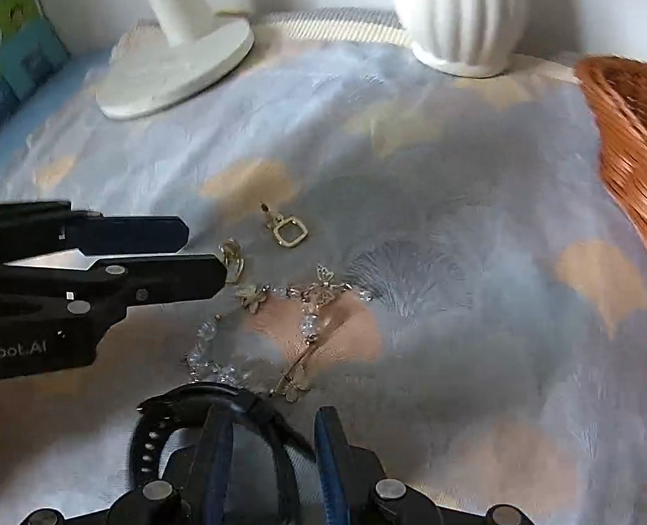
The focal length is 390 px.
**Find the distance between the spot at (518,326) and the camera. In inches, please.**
5.9 inches

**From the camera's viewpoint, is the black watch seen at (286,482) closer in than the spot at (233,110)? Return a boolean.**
True

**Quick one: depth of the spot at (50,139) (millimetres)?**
309 millimetres

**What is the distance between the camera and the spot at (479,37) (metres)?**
0.206 metres

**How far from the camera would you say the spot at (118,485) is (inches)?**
5.2 inches

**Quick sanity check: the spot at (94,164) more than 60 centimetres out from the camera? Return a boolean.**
False

